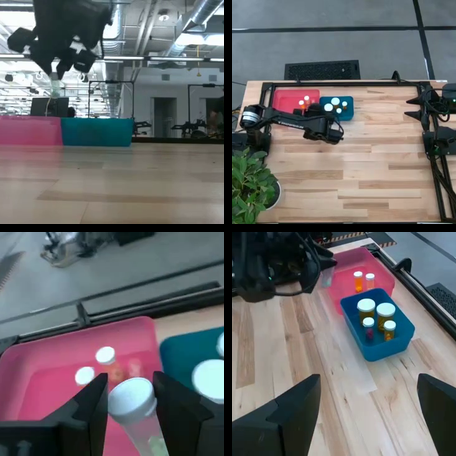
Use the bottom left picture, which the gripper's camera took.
- For this image, determine the depth of the white cap located at column 129, row 399. (Unit: mm) No need to be exact. Just the number.
= 96
- For this image, determine the depth of the spot at column 112, row 396. (Unit: mm) No need to be exact. Just the number.
= 102
- For this image, determine the depth of the spot at column 220, row 336. (Unit: mm) No need to be exact. Just the number.
= 248
- For this image, determine the depth of the spot at column 3, row 246. (Unit: mm) No need to be exact. Just the number.
= 4266
- For this image, determine the depth of the spot at column 42, row 262. (Unit: mm) No need to be exact. Just the number.
= 3090
